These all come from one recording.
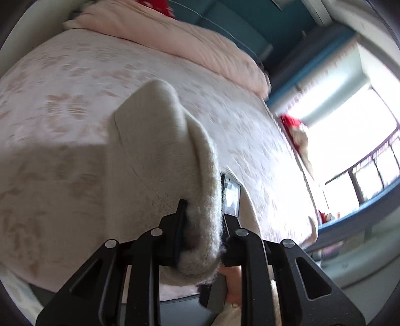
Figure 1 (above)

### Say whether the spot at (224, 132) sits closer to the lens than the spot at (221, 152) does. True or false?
False

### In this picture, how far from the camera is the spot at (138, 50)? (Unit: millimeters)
583 millimetres

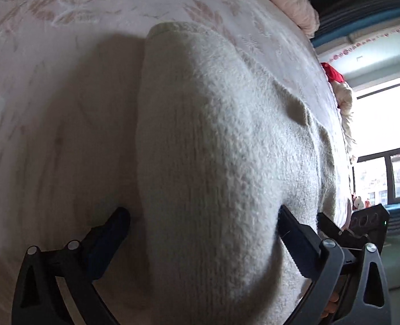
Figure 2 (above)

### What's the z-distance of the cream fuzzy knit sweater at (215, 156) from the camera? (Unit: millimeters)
76 millimetres

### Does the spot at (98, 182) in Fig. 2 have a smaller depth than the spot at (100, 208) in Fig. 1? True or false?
True

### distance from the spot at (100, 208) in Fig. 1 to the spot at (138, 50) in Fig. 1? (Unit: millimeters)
750 millimetres

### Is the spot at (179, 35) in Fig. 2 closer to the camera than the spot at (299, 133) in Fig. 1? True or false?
True

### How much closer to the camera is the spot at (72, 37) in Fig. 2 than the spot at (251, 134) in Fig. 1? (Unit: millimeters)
676 millimetres

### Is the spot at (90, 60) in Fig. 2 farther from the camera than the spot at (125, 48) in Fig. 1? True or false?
False

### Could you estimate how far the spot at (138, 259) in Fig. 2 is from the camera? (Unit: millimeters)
98 millimetres

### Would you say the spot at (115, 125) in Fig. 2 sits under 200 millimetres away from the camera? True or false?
True

